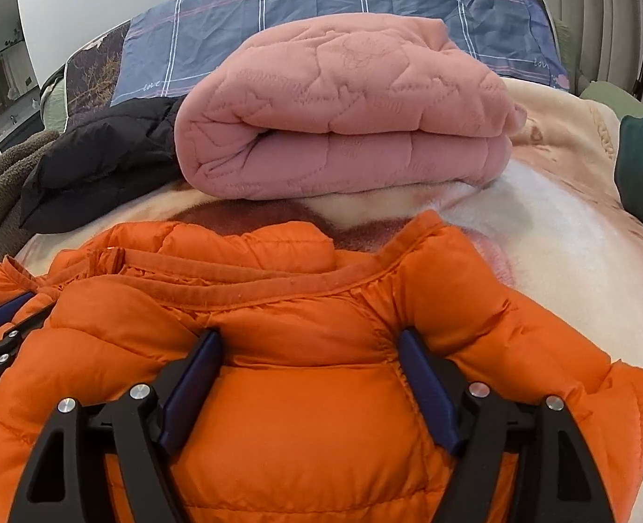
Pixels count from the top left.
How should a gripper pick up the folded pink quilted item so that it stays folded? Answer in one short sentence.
Grip all its folded layers together and lift it slowly, keeping it level.
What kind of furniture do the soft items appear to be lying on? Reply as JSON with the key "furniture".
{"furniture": "bed"}
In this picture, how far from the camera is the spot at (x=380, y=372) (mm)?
99 mm
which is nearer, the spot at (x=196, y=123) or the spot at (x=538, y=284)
the spot at (x=538, y=284)
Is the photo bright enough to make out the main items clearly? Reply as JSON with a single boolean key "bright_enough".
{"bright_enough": true}
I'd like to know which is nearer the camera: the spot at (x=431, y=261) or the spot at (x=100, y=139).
the spot at (x=431, y=261)
